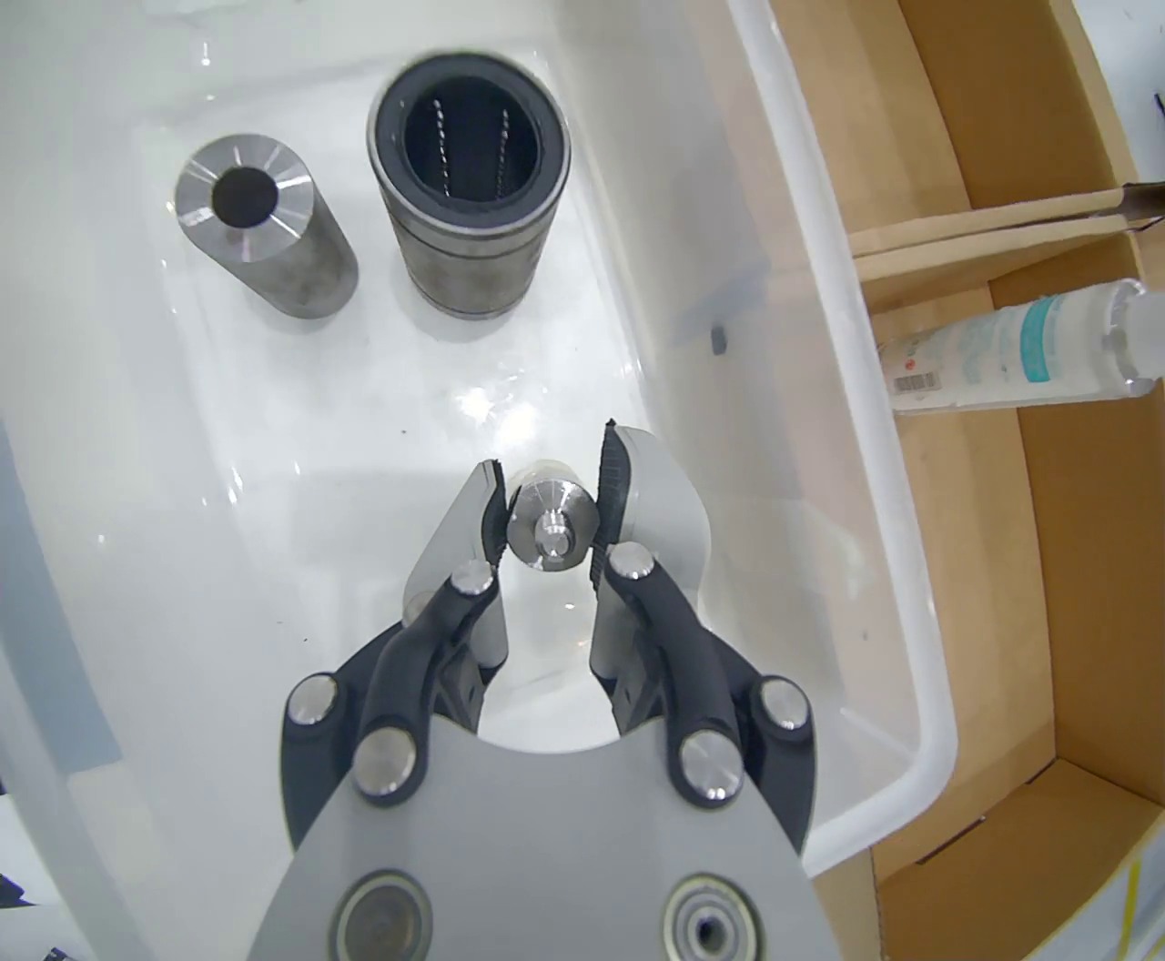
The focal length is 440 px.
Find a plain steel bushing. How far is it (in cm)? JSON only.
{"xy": [265, 238], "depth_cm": 11.7}
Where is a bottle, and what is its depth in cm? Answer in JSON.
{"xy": [1000, 348], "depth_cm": 15.2}
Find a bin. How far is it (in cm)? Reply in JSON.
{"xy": [875, 509], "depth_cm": 10.1}
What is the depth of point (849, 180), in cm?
20.8
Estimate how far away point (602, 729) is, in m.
0.19
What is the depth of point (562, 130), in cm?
11.1
